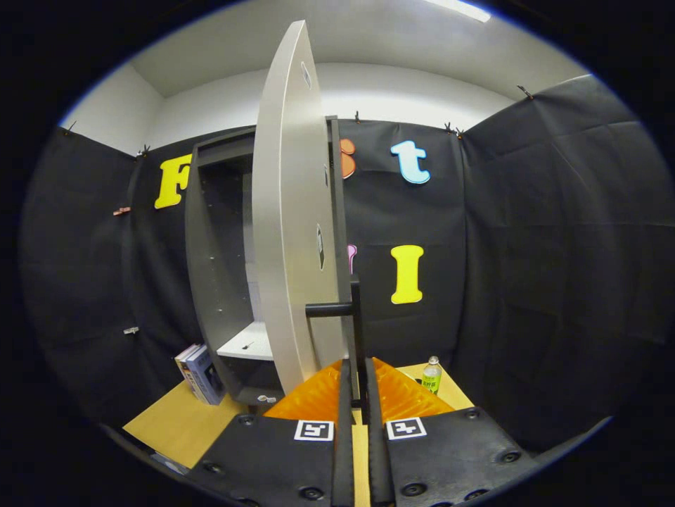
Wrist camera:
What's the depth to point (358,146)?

about 99.5 cm

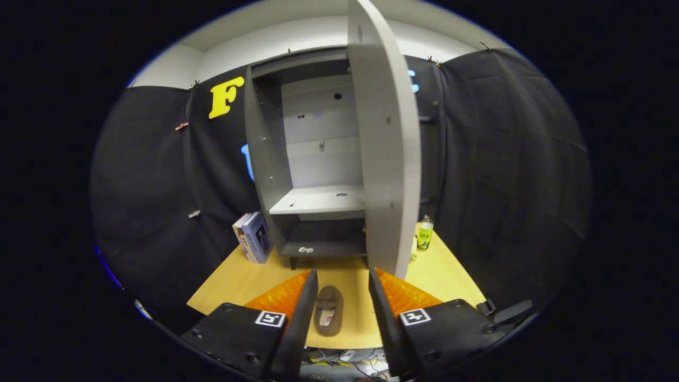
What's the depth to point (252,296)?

about 49.2 cm

